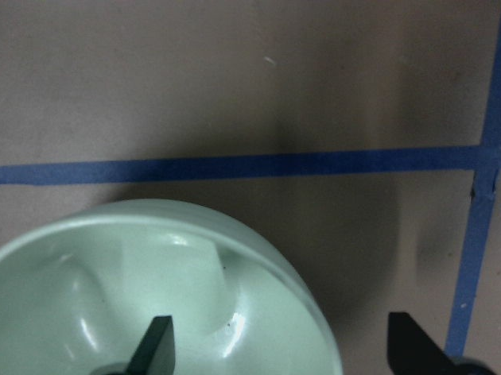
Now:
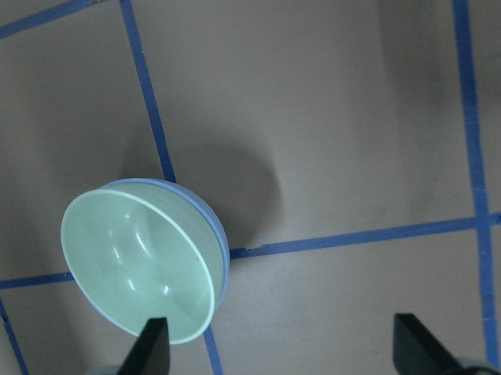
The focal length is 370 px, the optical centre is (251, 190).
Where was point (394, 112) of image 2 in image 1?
out of view
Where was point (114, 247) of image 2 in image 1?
out of view
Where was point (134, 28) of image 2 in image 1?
out of view
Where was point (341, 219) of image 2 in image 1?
out of view
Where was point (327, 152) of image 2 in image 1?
out of view
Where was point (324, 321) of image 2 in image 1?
out of view
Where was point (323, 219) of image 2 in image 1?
out of view
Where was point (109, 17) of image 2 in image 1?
out of view
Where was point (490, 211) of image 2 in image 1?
out of view
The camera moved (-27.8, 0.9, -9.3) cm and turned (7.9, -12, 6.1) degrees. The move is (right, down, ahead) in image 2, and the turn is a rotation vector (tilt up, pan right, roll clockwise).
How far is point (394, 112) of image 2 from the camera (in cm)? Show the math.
Match in image 1: out of view, so can't triangulate
Depth by eye ≈ 27.5 cm
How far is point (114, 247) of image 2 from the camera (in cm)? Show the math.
Match in image 1: out of view, so can't triangulate
Depth by eye ≈ 32.3 cm
